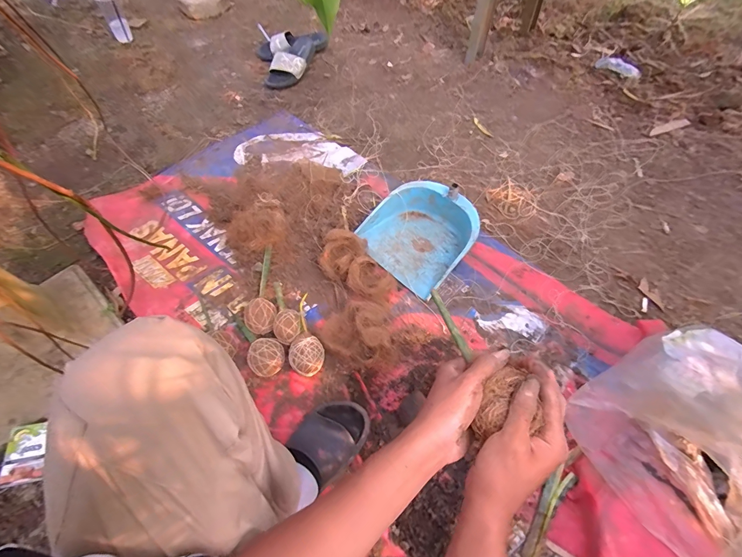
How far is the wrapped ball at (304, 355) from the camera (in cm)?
69.2
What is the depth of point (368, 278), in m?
0.740
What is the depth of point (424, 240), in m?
0.790
